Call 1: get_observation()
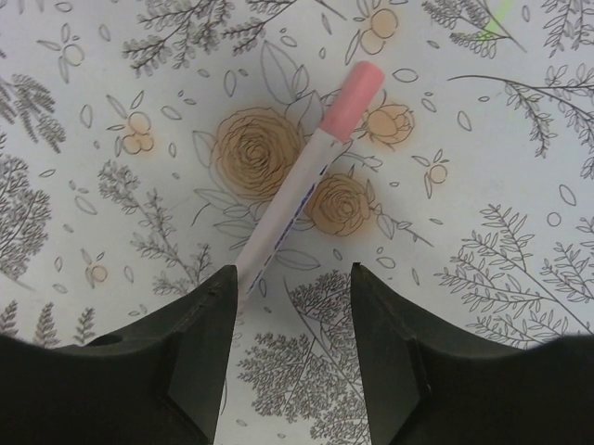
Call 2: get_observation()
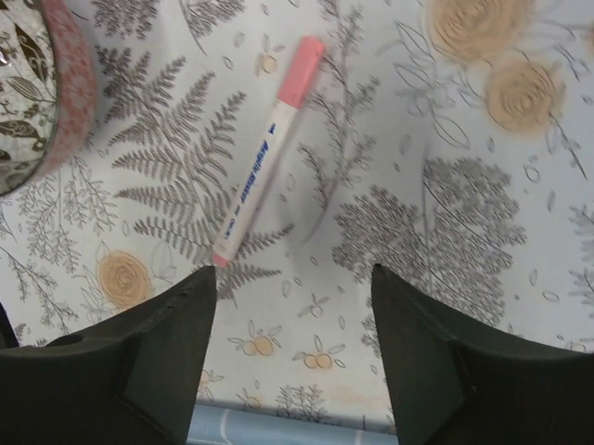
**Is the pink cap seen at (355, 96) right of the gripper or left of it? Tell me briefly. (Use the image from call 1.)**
I'm going with right.

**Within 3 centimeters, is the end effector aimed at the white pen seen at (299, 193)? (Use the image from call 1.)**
Yes.

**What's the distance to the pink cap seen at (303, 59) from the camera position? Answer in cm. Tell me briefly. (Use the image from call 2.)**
Around 17.0 centimeters.

